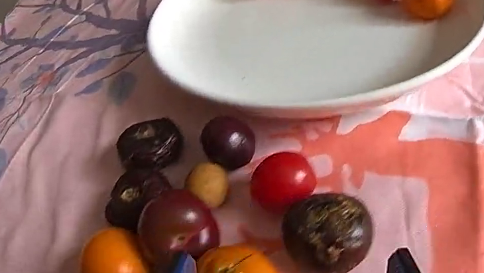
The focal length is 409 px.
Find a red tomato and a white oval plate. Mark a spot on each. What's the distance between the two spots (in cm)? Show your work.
Red tomato: pixel (282, 181), depth ≈ 19.4 cm
White oval plate: pixel (300, 67), depth ≈ 27.1 cm
Offset in the image plane ≈ 7.2 cm
Depth offset = 27.1 - 19.4 = 7.7 cm
Distance = √(offset in the image plane² + depth offset²) = √(7.2² + 7.7²) = 10.5 cm
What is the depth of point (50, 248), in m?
0.213
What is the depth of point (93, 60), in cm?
33.7
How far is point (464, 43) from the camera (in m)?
0.226
